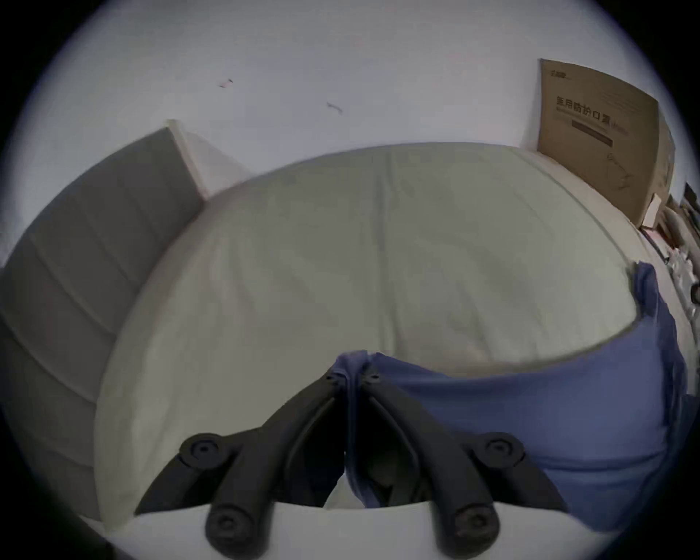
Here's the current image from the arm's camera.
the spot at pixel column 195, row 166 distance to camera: 0.600 m
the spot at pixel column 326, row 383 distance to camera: 0.088 m
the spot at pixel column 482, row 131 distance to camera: 0.552 m
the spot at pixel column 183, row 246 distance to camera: 0.415 m
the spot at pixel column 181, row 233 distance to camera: 0.492 m
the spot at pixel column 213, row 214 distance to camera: 0.500 m
